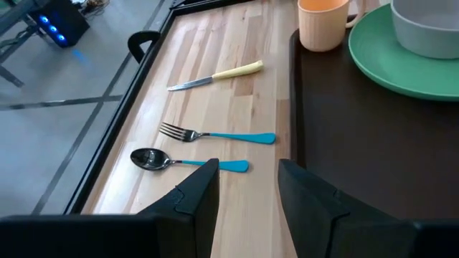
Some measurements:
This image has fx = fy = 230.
The fork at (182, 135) lies roughly 32.2 centimeters from the fingertips.
The spoon lies roughly 31.1 centimeters from the fingertips.
The tray at (375, 137) lies roughly 28.4 centimeters from the fingertips.
